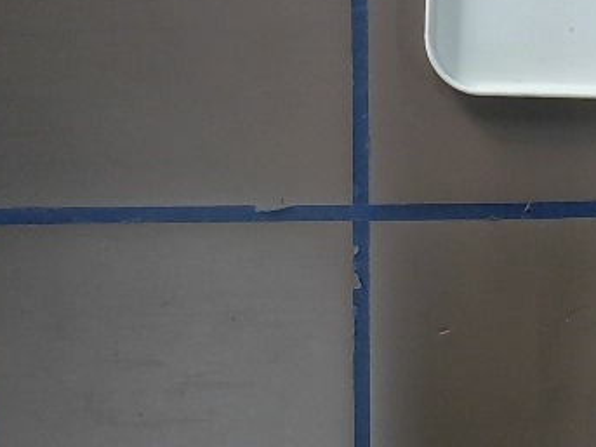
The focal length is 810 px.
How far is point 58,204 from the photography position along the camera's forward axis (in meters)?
0.515

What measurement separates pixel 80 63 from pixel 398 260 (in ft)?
0.746

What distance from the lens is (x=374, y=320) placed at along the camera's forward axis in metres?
0.495

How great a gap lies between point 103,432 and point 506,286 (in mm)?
268

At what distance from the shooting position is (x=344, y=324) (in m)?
0.496

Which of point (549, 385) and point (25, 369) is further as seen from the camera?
point (25, 369)

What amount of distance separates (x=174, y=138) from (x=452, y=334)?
209 millimetres

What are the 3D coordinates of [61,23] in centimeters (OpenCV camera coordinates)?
(-14.2, -12.0, 51.4)

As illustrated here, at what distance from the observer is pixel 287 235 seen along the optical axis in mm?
500

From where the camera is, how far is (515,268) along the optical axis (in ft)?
1.594

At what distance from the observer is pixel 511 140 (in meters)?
0.486

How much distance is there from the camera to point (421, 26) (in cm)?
49.1

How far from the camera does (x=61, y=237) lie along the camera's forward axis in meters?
0.514

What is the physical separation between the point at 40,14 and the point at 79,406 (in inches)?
9.49

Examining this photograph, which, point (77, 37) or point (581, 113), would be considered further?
point (77, 37)

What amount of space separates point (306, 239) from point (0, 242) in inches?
7.46

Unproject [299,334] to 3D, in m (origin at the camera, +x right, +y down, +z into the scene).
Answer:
(0.001, 0.069, 0.499)

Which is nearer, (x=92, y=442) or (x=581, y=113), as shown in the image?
(x=581, y=113)

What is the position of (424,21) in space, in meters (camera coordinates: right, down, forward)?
(0.077, -0.121, 0.491)

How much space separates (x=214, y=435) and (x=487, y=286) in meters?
0.194

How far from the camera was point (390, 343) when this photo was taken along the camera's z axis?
1.619 feet
